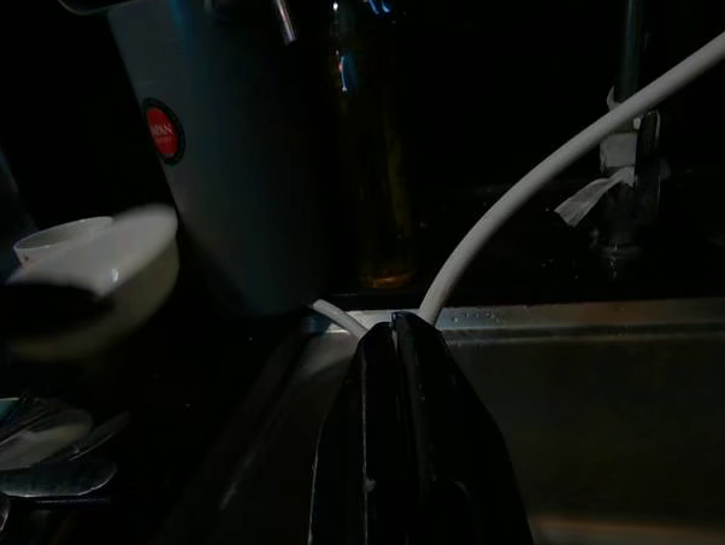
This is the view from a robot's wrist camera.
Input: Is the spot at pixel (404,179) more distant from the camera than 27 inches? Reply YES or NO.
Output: NO
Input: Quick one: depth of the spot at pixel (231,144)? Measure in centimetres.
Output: It's roughly 34 centimetres from the lens.
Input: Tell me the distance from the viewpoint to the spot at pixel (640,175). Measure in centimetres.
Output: I'd estimate 32 centimetres.
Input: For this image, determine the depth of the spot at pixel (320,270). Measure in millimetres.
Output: The depth is 420 millimetres.
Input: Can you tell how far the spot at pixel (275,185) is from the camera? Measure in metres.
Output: Roughly 0.37 metres from the viewpoint.
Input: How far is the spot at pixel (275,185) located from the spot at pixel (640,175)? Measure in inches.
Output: Roughly 10 inches in a straight line.
